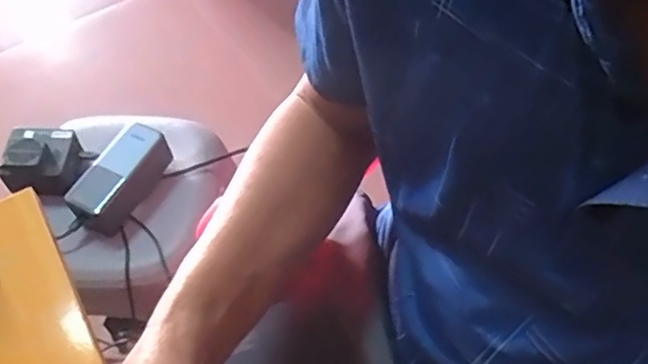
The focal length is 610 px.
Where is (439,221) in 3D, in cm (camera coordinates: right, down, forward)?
(6.7, 2.3, 35.7)

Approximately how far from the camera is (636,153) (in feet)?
0.75

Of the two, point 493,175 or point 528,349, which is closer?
point 493,175

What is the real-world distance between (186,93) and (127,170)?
3.403 ft

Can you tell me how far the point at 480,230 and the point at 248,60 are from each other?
1.57 m

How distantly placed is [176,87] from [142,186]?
101.1 centimetres

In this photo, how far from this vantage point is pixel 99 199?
69.0cm

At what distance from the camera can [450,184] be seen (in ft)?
1.08

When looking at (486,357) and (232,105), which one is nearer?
(486,357)

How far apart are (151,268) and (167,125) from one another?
0.20 metres

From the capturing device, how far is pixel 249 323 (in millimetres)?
383

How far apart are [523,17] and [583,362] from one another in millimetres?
179

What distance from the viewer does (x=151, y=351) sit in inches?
12.76

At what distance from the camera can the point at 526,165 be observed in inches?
10.98

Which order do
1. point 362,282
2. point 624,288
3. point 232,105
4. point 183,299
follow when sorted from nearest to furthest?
point 624,288 < point 183,299 < point 362,282 < point 232,105

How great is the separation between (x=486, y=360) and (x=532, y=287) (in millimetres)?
69

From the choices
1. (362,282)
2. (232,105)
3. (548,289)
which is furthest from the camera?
(232,105)

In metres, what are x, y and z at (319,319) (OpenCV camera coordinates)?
(-0.003, 0.107, 0.478)

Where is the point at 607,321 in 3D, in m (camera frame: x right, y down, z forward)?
(0.133, 0.066, 0.288)

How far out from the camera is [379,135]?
37.1 centimetres

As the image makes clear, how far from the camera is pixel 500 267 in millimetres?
331

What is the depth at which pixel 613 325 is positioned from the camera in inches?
11.26

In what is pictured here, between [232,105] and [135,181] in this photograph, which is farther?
[232,105]
